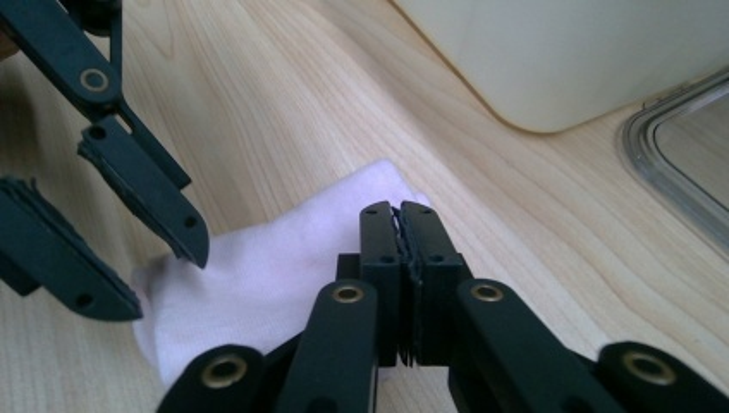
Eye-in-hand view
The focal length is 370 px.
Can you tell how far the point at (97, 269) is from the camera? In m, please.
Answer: I'd estimate 0.080 metres.
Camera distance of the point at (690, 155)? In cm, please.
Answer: Approximately 17.7 centimetres.
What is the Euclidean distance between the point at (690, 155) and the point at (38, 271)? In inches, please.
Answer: Straight line: 9.7 inches.
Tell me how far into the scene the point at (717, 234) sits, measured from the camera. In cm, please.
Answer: Around 15.3 centimetres.
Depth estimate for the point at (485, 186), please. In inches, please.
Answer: Looks like 6.2 inches.
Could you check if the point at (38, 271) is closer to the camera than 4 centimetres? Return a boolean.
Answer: False
